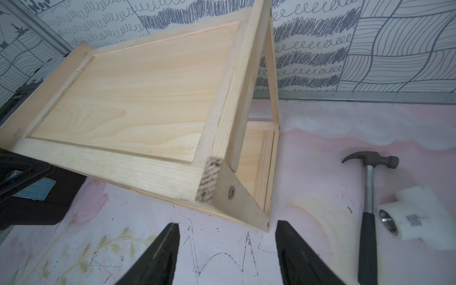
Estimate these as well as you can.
1. How far do the arm's fingertips sit from the hammer, in mm? Tell me briefly.
263 mm in a straight line.
2. side-to-side offset of the white pipe fitting from fingertips
Answer in mm. Tell me briefly.
212 mm to the right, roughly.
